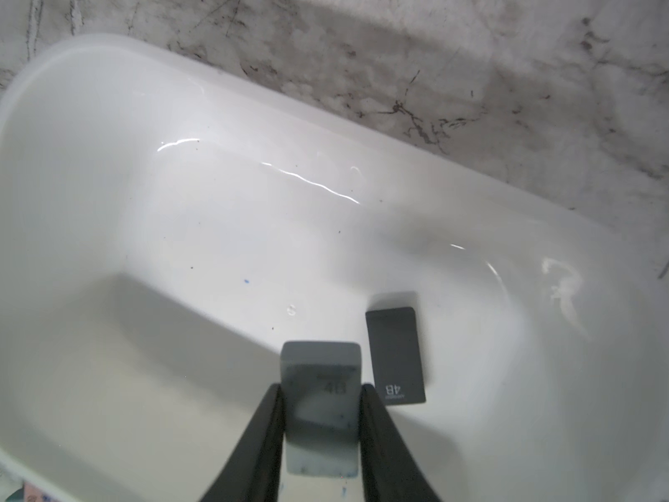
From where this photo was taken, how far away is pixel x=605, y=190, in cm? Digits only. 14.1
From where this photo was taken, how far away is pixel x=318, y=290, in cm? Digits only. 15.5
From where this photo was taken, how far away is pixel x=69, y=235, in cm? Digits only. 13.8
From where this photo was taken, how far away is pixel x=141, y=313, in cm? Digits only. 17.0
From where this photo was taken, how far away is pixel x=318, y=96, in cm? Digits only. 15.3
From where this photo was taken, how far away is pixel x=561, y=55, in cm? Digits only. 13.9
